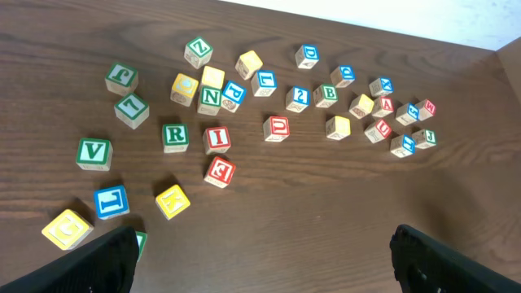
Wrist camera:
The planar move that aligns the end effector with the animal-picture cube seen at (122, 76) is eighteen centimetres to the left and zero centimetres up.
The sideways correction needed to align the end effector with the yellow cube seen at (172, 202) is eleven centimetres to the left.
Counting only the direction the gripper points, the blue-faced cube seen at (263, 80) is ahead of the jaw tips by thirty-five centimetres.
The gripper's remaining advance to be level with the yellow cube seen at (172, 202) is eighteen centimetres.
